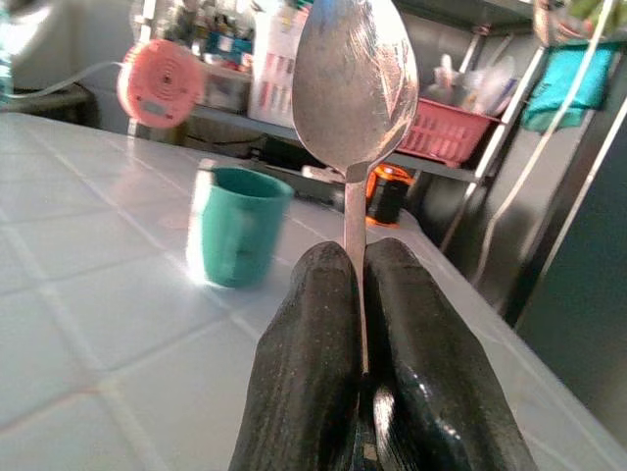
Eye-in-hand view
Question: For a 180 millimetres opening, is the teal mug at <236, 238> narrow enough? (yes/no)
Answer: Yes

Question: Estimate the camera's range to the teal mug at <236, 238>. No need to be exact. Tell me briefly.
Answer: Roughly 323 millimetres.

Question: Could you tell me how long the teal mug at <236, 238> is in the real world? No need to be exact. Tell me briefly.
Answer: I make the teal mug at <236, 238> about 115 millimetres.

